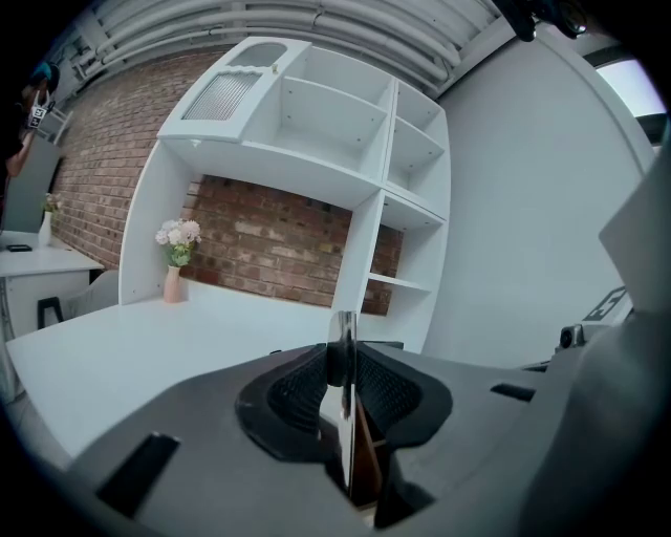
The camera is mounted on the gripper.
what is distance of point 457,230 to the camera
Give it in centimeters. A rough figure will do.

around 76 centimeters

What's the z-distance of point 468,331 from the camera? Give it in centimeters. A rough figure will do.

around 60 centimeters

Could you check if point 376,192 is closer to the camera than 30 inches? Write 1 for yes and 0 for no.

1

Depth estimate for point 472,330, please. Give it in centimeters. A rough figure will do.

around 58 centimeters

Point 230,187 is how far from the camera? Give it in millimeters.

around 569 millimeters

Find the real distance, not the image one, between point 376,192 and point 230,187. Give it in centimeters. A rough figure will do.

around 61 centimeters

